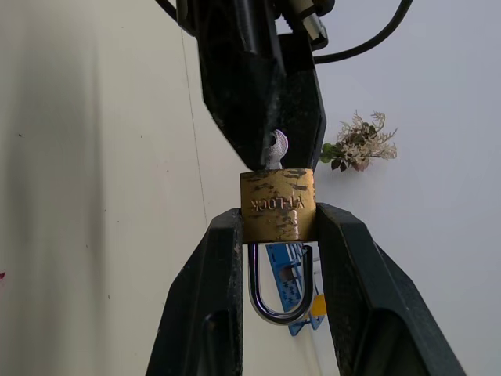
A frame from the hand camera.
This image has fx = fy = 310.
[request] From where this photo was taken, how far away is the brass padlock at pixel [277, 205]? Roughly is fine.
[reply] 4 inches
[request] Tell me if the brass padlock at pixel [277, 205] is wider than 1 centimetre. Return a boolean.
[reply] True
